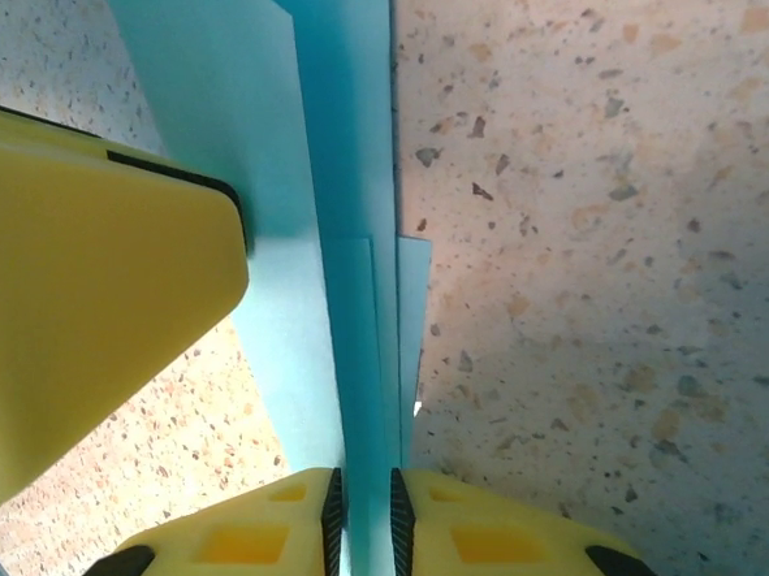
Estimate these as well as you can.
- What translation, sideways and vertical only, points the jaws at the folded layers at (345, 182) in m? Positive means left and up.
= 0.004, 0.051
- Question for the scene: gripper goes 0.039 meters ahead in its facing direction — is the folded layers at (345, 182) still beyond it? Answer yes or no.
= no
